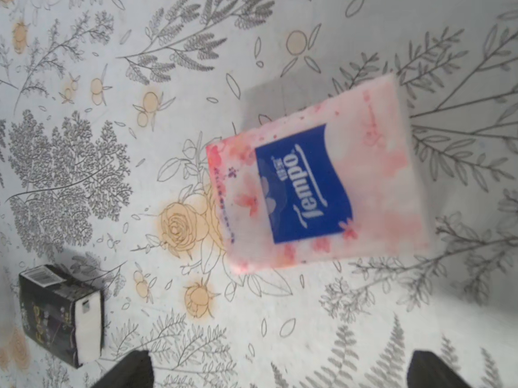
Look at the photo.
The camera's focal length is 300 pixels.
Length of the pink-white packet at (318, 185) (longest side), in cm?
7.1 cm
